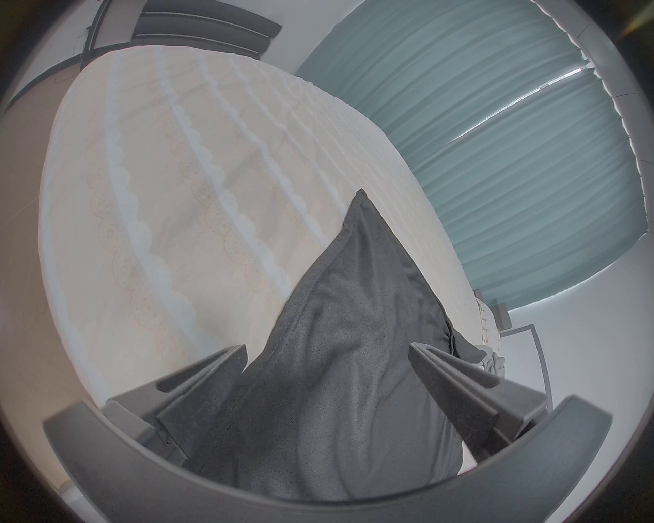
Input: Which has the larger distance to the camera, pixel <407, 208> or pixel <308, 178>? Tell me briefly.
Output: Out of pixel <407, 208> and pixel <308, 178>, the one further from the camera is pixel <407, 208>.
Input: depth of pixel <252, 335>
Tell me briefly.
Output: Pixel <252, 335> sits 4.6 in from the camera.
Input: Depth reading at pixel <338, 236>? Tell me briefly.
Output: Pixel <338, 236> has a depth from the camera of 8.6 in.
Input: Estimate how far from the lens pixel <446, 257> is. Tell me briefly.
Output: Pixel <446, 257> lies at roughly 27.4 in from the camera.
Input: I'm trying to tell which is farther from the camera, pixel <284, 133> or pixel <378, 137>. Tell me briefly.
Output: Of pixel <284, 133> and pixel <378, 137>, the one sitting further away is pixel <378, 137>.
